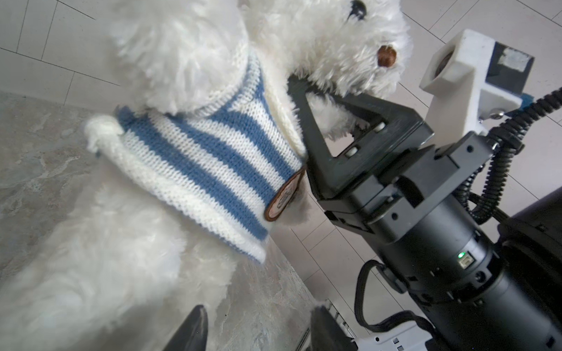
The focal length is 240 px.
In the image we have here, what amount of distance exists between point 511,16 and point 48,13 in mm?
982

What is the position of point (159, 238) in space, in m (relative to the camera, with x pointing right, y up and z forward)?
(-0.054, -0.026, 0.099)

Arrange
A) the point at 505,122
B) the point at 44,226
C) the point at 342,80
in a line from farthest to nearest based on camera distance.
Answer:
the point at 44,226
the point at 505,122
the point at 342,80

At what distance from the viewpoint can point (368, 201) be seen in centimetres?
12.3

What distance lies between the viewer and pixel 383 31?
13.8 cm

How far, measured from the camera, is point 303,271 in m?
0.792

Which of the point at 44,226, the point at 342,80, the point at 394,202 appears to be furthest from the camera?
the point at 44,226

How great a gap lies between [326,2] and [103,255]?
0.162 metres

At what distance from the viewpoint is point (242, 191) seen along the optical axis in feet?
0.414

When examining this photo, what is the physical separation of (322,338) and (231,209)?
69mm

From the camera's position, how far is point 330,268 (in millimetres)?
757

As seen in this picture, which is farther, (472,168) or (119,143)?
(472,168)

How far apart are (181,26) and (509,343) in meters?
0.209

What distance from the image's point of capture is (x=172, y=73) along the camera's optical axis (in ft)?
0.246

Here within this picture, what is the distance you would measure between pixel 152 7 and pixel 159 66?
0.016 m

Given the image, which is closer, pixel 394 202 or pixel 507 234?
pixel 394 202

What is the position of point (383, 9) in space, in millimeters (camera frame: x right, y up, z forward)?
(57, 87, 142)

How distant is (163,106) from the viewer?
85 mm

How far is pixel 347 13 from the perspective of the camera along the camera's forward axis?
0.140 metres

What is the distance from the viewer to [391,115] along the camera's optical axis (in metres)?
0.147

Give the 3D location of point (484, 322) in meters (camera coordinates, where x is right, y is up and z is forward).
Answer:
(0.111, -0.075, 0.139)

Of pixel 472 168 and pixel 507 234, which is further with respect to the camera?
pixel 507 234

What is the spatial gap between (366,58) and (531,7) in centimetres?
73.2
